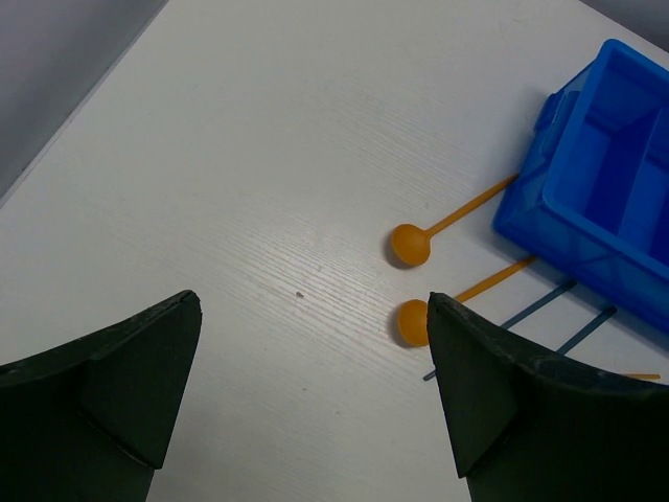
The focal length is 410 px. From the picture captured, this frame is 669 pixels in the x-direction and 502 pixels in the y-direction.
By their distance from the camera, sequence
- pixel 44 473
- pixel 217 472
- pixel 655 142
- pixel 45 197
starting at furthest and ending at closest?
pixel 655 142 → pixel 45 197 → pixel 217 472 → pixel 44 473

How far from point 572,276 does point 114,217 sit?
0.434 meters

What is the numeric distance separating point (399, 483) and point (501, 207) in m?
0.274

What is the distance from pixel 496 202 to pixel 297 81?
0.770 ft

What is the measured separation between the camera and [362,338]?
0.361m

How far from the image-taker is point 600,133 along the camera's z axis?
453 mm

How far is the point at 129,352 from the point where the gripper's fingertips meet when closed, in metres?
0.067

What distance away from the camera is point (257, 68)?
40.4 centimetres

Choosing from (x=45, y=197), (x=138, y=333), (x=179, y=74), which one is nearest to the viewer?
(x=138, y=333)

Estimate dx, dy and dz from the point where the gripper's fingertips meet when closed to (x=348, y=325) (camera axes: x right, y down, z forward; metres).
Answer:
(0.025, 0.046, 0.212)

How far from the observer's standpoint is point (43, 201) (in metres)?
0.344

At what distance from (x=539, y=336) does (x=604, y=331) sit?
7.3 cm

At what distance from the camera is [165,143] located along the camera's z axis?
0.372 meters

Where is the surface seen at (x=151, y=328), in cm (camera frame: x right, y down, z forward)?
(-4.7, 2.0, 10.9)

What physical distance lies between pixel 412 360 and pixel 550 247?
0.552ft

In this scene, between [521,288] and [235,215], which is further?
[521,288]

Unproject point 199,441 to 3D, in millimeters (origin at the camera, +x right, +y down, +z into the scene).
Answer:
(-101, 148, 322)

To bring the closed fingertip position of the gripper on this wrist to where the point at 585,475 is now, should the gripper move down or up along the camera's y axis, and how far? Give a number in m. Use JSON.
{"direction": "down", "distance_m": 0.016}

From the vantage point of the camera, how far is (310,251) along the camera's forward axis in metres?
0.371

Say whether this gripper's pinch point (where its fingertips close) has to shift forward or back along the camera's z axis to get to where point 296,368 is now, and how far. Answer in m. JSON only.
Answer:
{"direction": "forward", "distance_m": 0.197}

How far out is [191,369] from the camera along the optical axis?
0.332 m

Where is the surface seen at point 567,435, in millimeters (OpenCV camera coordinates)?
(36, 27, 61)

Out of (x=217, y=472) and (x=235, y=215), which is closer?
(x=217, y=472)

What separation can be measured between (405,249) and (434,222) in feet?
0.173

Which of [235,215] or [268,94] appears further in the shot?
[268,94]

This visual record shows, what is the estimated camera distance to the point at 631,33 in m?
0.507

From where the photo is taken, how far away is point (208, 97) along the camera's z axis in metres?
0.389
